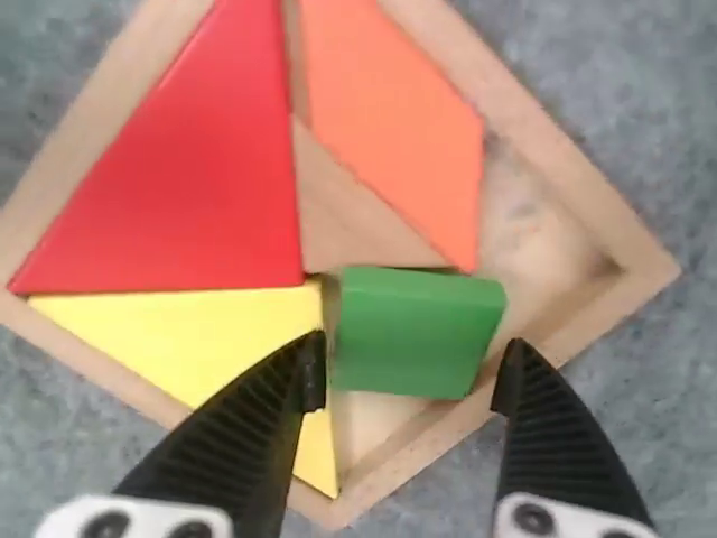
What depth would a depth sensor at the camera report for the green square at (415, 330)?
A: 12 cm
B: 23 cm
C: 6 cm
A
Figure out whether the spot at (706, 482) or the spot at (163, 473) is nearer the camera.
A: the spot at (163, 473)
B: the spot at (706, 482)
A
i need the depth for the spot at (99, 346)
A: 28 cm
B: 19 cm
C: 13 cm
C
If I'm looking through this camera, how far away is the spot at (75, 231)?
A: 36 cm
B: 25 cm
C: 12 cm
D: 17 cm
C
What depth would a depth sensor at the camera report for the spot at (46, 121)?
A: 11 cm
B: 4 cm
C: 19 cm
D: 7 cm
A
What's the distance from my viewpoint to the spot at (115, 191)?
A: 12 cm
B: 18 cm
A
I'd like the distance from the camera to the spot at (640, 156).
A: 55 cm
B: 119 cm
C: 26 cm
D: 12 cm
D
